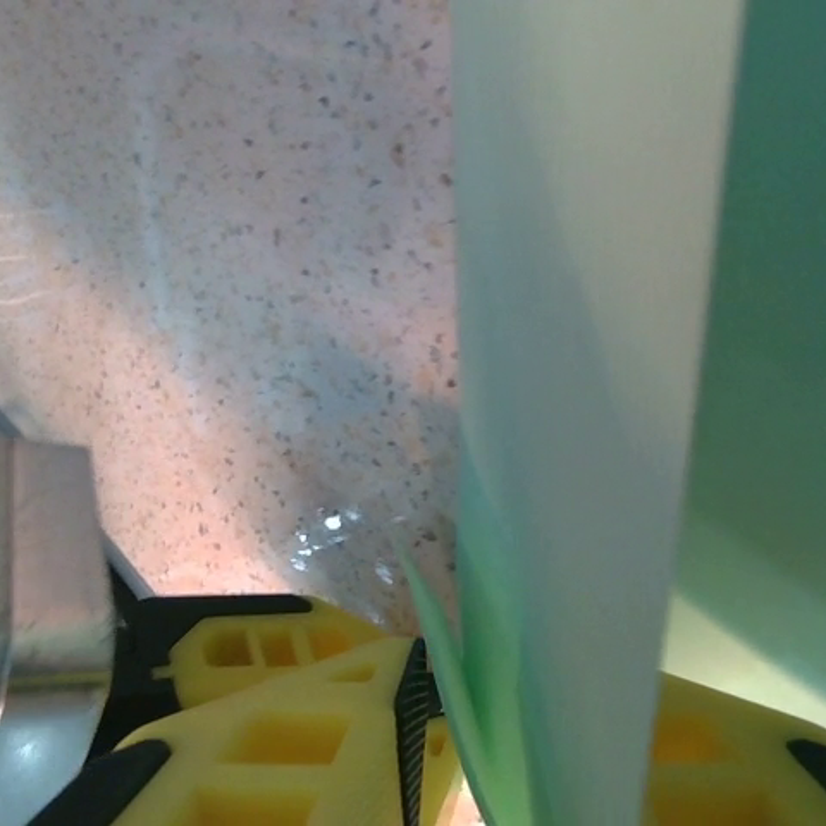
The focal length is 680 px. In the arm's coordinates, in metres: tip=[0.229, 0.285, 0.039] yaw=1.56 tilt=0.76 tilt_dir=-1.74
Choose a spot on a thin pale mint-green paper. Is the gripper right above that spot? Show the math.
Thin pale mint-green paper: pixel (592, 104)
Spot straight below the gripper: (603, 573)
Gap right in the picture: about -0.005 m
Gap up in the picture: about 0.074 m
Picture right, in the arm's axes = (cos(yaw), sin(yaw)) = (cos(1.56), sin(1.56)) = (0.011, 1.000)
Picture up, in the arm's axes = (-sin(yaw), cos(yaw)) = (-1.000, 0.011)
Move = gap right * picture right + gap up * picture up = -0.005 * (0.011, 1.000) + 0.074 * (-1.000, 0.011) = (-0.074, -0.004) m
New position = tip + move = (0.229, 0.285) + (-0.074, -0.004) = (0.155, 0.281) m
Distance to move = sqrt((-0.074)^2 + (-0.004)^2) = 0.074 m
Lined up (within 0.02 m)? 0.074 >= 0.02, so no
